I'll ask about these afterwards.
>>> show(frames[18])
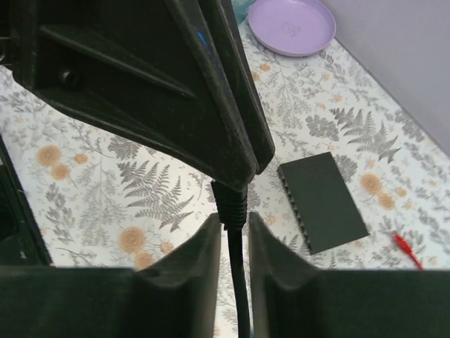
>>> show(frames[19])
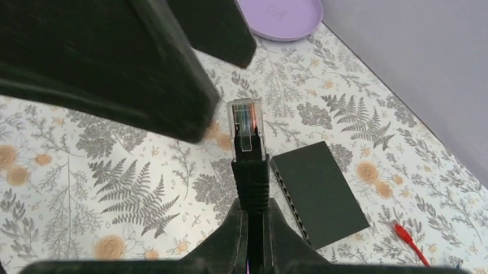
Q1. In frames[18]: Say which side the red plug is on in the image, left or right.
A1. right

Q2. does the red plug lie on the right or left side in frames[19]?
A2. right

